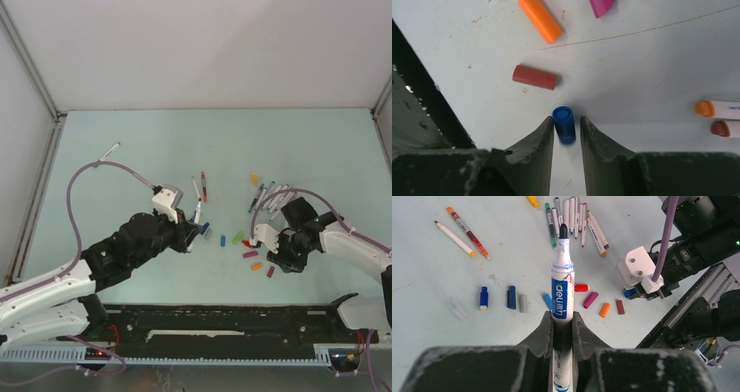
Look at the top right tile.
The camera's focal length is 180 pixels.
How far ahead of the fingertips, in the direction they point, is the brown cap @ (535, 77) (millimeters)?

Close to 11 mm.

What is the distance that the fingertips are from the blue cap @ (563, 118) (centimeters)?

About 2.1 cm from the blue cap @ (563, 118).

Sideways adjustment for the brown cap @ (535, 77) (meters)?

That's 0.022 m to the left.

